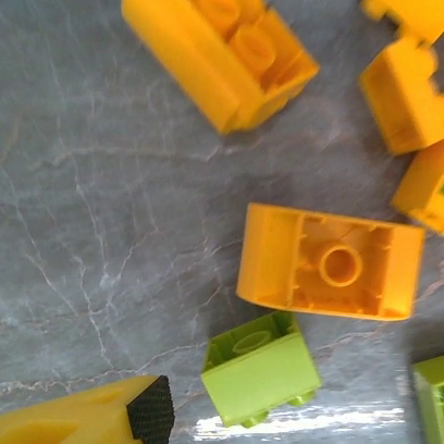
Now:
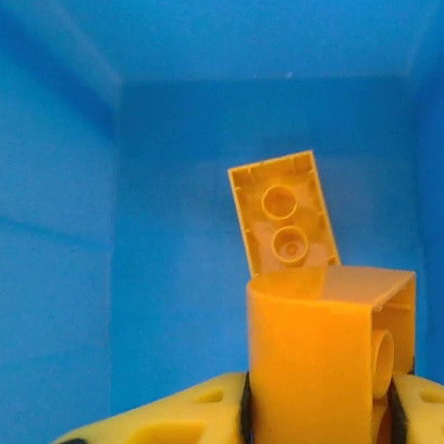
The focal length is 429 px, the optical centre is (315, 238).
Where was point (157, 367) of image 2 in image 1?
out of view
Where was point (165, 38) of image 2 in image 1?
out of view
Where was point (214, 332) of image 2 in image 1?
out of view
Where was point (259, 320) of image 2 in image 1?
moved
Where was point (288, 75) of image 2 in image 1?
out of view
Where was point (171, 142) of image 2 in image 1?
out of view
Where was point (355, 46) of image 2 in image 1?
out of view
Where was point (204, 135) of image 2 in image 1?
out of view
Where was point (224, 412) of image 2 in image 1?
on the gripper
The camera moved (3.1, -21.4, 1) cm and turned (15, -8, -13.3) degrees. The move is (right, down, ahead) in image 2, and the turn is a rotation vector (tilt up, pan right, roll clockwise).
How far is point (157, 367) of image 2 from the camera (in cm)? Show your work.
In image 1: out of view, so can't triangulate
Depth ≈ 16.8 cm
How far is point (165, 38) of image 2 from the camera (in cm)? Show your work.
In image 1: out of view, so can't triangulate
Depth ≈ 16.3 cm
